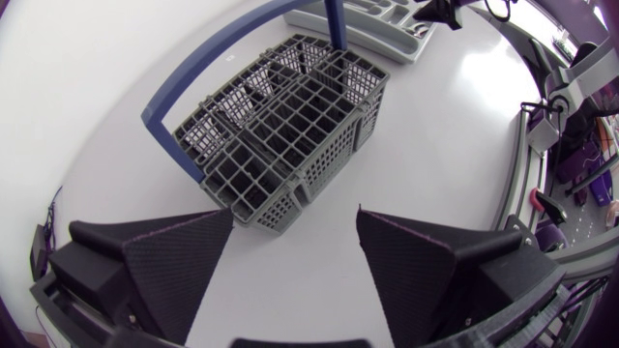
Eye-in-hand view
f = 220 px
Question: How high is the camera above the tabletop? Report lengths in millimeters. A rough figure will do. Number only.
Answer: 288

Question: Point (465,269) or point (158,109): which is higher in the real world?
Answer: point (465,269)

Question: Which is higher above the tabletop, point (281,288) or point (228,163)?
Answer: point (228,163)

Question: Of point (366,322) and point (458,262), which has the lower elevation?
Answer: point (366,322)

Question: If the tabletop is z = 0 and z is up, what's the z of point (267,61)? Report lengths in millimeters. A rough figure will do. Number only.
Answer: 116

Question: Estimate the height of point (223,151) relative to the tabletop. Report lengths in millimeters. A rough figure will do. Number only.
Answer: 124

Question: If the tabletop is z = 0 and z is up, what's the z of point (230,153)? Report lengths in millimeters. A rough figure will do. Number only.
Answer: 121

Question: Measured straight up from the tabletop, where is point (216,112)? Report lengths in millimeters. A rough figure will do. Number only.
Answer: 118

